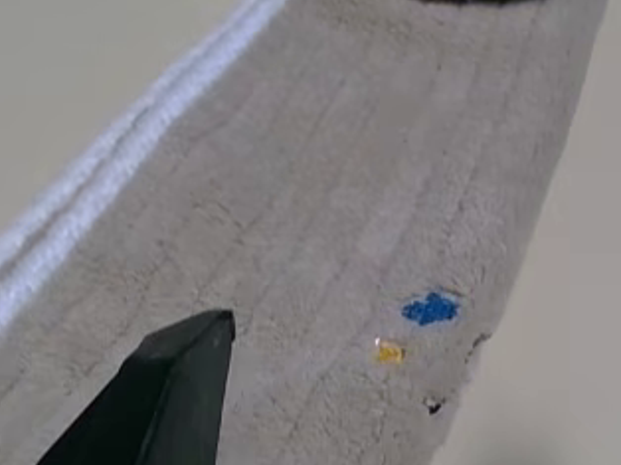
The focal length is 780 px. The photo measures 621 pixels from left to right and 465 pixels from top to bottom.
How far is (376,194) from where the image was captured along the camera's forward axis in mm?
217

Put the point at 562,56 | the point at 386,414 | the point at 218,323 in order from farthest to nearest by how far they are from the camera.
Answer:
the point at 562,56, the point at 386,414, the point at 218,323

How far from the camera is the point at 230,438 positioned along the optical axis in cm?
17.3

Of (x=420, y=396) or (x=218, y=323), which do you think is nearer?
(x=218, y=323)

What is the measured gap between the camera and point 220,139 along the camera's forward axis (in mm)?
238

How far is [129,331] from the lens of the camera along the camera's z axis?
0.190 metres

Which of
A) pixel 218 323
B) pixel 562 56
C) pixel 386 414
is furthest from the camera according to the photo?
pixel 562 56

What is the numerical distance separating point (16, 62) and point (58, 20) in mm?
26

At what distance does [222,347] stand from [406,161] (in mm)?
118

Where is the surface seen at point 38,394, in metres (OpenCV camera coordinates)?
(-0.061, 0.037, 0.181)

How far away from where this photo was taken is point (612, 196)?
22.8 cm

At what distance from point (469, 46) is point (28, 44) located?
0.152 m

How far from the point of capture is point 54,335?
0.192 meters

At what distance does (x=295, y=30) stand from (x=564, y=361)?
151 mm

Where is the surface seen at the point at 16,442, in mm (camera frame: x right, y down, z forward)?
(-63, 46, 174)

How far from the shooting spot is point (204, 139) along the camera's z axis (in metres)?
0.238

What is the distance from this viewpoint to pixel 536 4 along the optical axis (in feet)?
0.934

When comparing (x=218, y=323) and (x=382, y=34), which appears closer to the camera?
(x=218, y=323)

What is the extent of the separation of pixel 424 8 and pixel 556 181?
88 mm

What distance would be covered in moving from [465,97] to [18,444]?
160mm

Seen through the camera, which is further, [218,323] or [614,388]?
[614,388]

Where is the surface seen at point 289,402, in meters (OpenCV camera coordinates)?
(-0.005, 0.039, 0.179)

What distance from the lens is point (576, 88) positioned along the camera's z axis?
0.261 m
